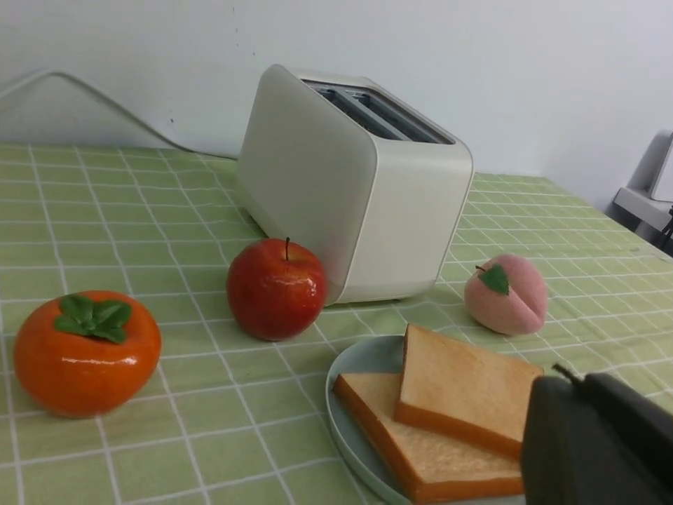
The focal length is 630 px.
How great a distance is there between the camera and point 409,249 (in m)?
0.565

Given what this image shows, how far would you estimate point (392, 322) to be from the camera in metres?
0.603

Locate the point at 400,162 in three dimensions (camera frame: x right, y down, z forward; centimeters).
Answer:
(5.1, -7.2, 51.0)

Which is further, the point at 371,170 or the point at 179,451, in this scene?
the point at 371,170

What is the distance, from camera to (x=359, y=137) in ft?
1.668

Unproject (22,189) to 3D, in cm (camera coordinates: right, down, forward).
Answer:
(-30.2, -6.1, 60.8)

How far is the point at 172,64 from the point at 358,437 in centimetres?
50.9

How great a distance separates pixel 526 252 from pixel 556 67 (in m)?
0.345

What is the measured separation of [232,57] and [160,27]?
0.308 ft

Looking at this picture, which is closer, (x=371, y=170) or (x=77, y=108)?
(x=371, y=170)

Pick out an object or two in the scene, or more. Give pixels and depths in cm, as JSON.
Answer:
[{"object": "toast", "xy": [464, 385], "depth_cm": 48.6}]

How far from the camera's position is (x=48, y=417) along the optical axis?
0.381 metres

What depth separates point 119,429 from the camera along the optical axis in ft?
1.283

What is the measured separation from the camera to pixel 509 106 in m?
1.031

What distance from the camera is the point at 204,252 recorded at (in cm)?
60.9

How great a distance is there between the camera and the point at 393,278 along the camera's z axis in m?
0.574

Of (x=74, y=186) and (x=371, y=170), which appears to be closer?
(x=371, y=170)

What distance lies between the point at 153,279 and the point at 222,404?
15.4 cm
